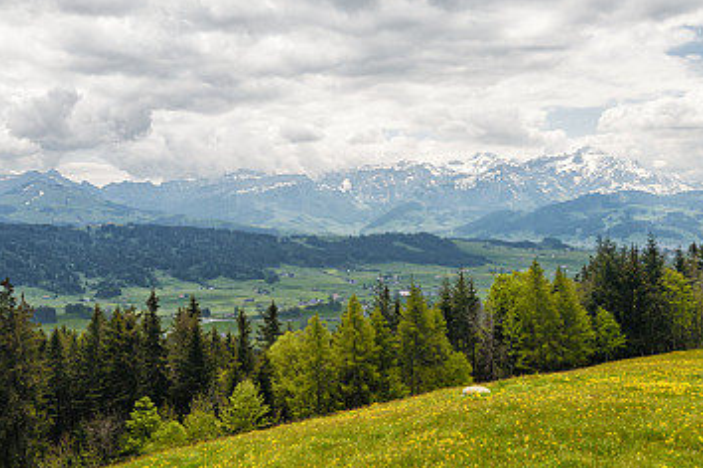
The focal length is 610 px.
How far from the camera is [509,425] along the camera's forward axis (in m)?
29.8

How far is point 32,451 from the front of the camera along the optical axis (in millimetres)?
59877

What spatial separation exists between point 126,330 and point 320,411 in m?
26.2

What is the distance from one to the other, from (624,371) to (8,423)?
56.5 metres

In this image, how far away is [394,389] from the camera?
251 ft

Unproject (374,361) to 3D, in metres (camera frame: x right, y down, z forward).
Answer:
(2.97, 15.66, 76.60)

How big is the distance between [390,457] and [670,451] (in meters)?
11.2

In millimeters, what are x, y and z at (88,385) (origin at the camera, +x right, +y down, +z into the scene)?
(-31368, 18083, 75466)

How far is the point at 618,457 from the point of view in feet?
78.5

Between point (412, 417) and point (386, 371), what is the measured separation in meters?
43.0

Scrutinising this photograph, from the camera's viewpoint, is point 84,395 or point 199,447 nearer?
point 199,447

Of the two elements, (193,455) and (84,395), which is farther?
(84,395)

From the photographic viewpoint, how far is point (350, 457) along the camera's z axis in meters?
28.7

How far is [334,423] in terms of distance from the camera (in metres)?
42.0

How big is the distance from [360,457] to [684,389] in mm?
22679

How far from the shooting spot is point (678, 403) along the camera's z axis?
109 feet

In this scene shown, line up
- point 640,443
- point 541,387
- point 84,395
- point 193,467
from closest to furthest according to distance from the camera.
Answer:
point 640,443
point 193,467
point 541,387
point 84,395

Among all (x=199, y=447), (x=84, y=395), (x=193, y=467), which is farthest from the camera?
(x=84, y=395)

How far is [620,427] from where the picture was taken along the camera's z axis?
90.5 ft

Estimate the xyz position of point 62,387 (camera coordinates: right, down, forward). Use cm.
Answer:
(-3426, 1821, 7509)

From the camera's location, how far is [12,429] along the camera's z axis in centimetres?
5875

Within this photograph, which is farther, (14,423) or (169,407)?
(169,407)

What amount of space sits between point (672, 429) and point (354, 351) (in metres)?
51.3
